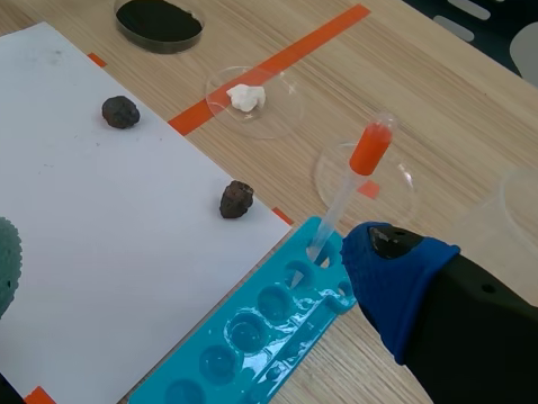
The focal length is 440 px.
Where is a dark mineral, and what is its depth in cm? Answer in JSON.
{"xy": [235, 203], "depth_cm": 33.2}
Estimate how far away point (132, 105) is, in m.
0.361
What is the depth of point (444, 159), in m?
0.431
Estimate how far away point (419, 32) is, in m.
0.536
